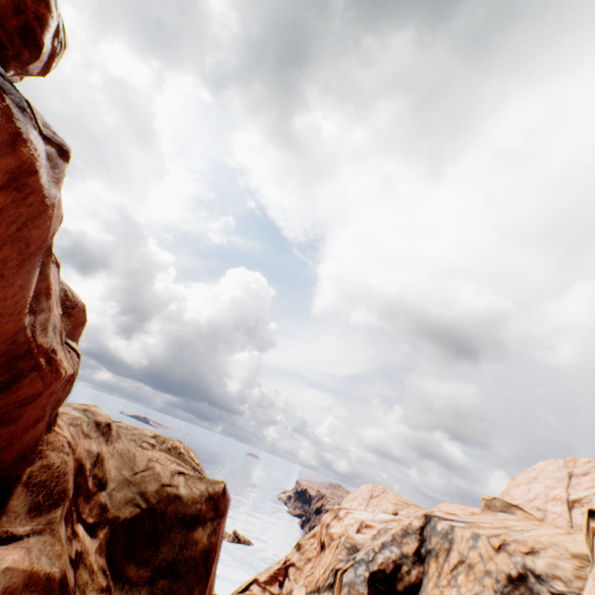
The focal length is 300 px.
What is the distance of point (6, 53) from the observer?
4.27 m

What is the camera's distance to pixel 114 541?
7.73m

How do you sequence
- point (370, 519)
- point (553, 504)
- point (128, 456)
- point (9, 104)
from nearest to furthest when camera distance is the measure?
point (9, 104) < point (128, 456) < point (370, 519) < point (553, 504)

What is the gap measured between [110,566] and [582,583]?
2021 cm

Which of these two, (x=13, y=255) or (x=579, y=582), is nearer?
(x=13, y=255)

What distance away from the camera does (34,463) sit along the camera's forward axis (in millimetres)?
6020

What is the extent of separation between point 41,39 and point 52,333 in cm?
550

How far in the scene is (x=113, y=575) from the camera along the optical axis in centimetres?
723

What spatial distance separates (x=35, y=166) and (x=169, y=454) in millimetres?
13649

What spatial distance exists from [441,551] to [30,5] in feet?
93.2

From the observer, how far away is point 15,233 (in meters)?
4.00

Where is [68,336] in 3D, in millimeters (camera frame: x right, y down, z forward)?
(-7174, 1208, 9312)

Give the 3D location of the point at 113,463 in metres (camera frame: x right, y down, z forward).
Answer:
(-6.12, 5.53, 9.92)

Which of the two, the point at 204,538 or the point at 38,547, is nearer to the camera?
the point at 38,547

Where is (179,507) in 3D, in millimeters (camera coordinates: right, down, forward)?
(-3737, 6661, 9453)

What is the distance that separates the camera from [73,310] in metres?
9.81

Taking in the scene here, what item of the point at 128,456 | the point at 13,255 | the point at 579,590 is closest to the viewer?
the point at 13,255

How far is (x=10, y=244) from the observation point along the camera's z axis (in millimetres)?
4023

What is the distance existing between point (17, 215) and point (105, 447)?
9343 mm

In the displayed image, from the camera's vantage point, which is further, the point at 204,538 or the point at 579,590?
the point at 579,590

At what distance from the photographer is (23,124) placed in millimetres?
3914

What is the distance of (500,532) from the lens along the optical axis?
1792cm

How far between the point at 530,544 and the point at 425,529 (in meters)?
6.68
